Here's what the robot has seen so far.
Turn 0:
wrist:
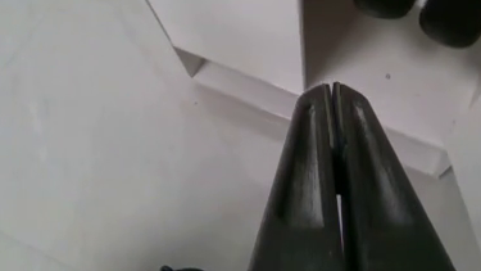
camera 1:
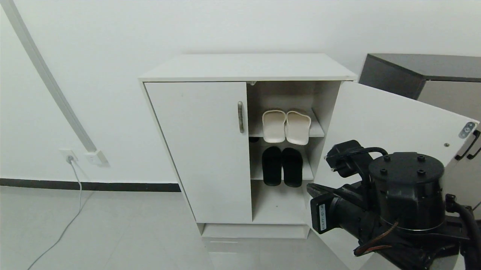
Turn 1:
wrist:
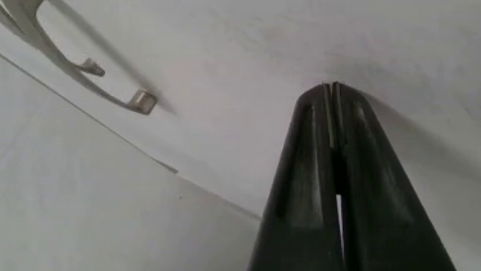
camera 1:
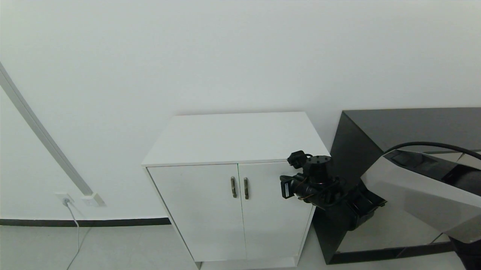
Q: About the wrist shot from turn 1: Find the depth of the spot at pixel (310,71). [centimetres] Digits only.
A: 14.1
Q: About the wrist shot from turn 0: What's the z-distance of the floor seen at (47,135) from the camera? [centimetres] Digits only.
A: 101.0
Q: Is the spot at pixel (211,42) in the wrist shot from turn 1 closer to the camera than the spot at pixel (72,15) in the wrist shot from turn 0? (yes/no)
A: yes
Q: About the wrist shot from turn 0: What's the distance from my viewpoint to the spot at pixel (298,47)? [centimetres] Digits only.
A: 62.4
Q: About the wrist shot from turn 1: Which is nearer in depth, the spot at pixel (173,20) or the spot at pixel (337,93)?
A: spot at pixel (337,93)
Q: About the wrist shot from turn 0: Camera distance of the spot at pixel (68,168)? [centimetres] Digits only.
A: 97.6
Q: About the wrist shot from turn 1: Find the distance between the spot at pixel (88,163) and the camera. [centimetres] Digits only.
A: 107.6
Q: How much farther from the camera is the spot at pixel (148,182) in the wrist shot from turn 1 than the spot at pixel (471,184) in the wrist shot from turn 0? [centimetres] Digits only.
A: 43.3
